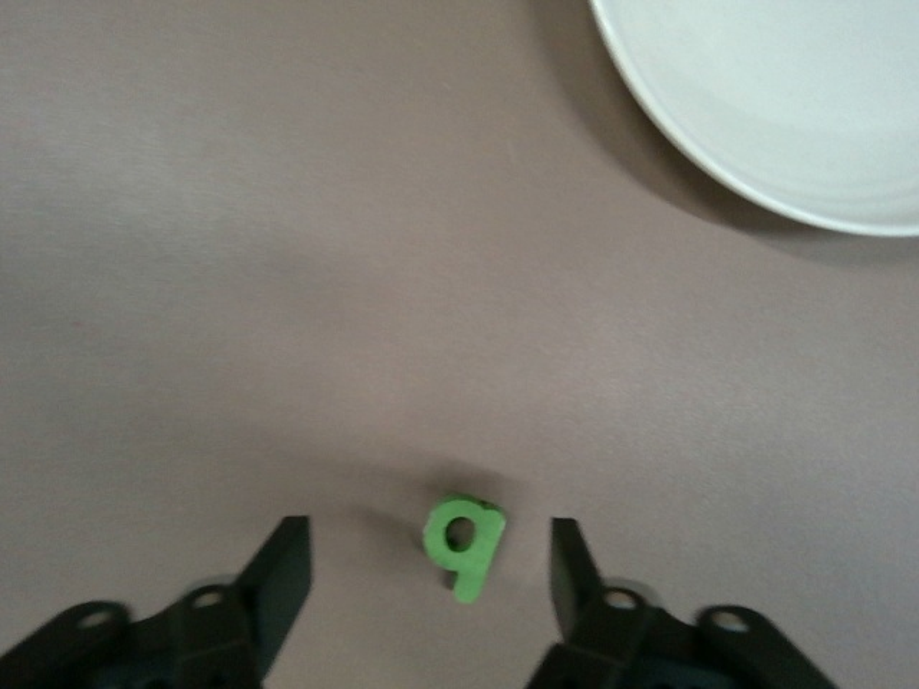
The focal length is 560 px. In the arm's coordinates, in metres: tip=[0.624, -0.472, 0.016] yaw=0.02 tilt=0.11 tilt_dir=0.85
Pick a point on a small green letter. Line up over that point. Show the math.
Small green letter: pixel (464, 559)
Spot straight below the gripper: (428, 544)
Error right in the image ≈ 0.012 m
Error up in the image ≈ -0.005 m
Image right, in the arm's axes = (cos(yaw), sin(yaw)) = (cos(0.02), sin(0.02)) = (1.000, 0.020)
Image up, in the arm's axes = (-sin(yaw), cos(yaw)) = (-0.020, 1.000)
Move = error right × image right + error up × image up = 0.012 × (1.000, 0.020) + (-0.005) × (-0.020, 1.000) = (0.012, -0.005) m
Goal = tip + move = (0.624, -0.472) + (0.012, -0.005) = (0.636, -0.477) m
Distance to move = √(0.012² + (-0.005)²) = 0.013 m
Lined up before moving (within 0.02 m)? 0.013 < 0.02, so yes
